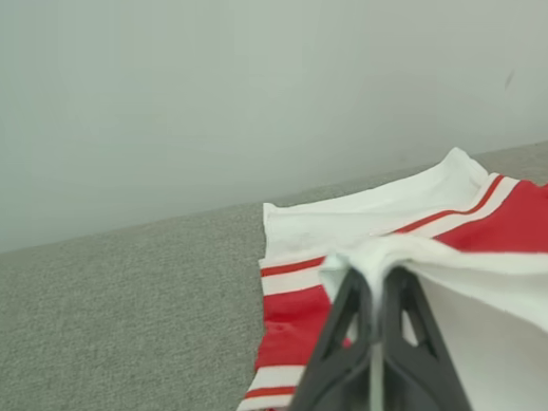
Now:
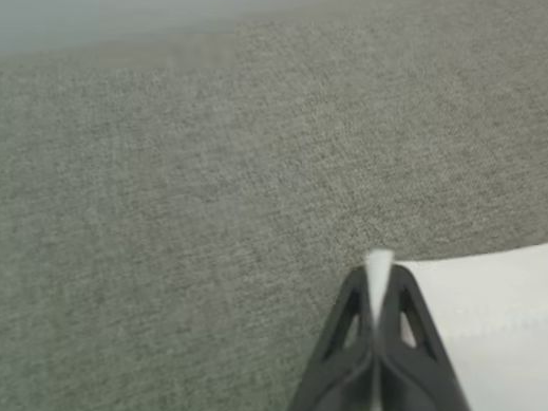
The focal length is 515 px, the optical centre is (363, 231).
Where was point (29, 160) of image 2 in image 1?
[236, 248]
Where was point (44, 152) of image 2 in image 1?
[242, 245]
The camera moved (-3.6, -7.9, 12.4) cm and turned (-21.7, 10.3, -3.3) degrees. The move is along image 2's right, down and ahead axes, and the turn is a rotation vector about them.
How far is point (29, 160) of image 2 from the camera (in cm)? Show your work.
In image 1: (236, 248)
Lens distortion: small
With the camera's turn undone = (236, 248) rotated by (21.7, -10.3, 3.3) degrees = (124, 28)
Parallax in y = 28 - 160 = -132 px
Pixels from centre = 28 - 231 = -203 px
Depth = (focal length × move down - pixels from centre × move ahead) / parallax = (515 × (-7.9) - (-203) × 12.4) / (-132) = (-4068.5 - (-2517.2)) / (-132) = -1551.3 / (-132) = 11.8 cm
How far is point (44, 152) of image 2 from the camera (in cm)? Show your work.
In image 1: (242, 245)
Lens distortion: small
With the camera's turn undone = (242, 245) rotated by (21.7, -10.3, 3.3) degrees = (131, 25)
Parallax in y = 25 - 152 = -127 px
Pixels from centre = 25 - 231 = -206 px
Depth = (focal length × move down - pixels from centre × move ahead) / parallax = (515 × (-7.9) - (-206) × 12.4) / (-127) = (-4068.5 - (-2554.4)) / (-127) = -1514.1 / (-127) = 11.9 cm
